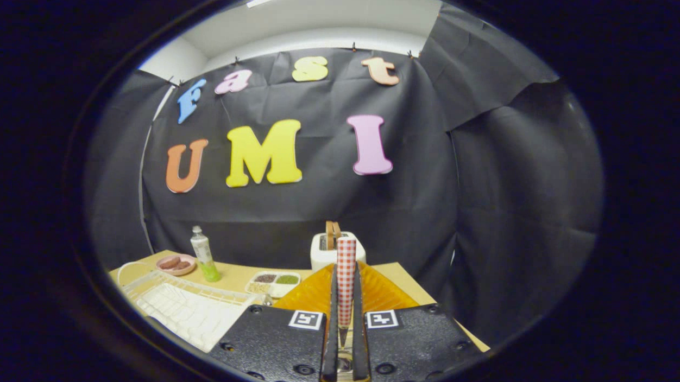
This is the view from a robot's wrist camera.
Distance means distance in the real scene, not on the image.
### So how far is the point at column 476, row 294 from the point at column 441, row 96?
~111.4 cm.

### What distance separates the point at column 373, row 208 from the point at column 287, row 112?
~61.4 cm.

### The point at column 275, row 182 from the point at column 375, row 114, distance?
~54.4 cm.

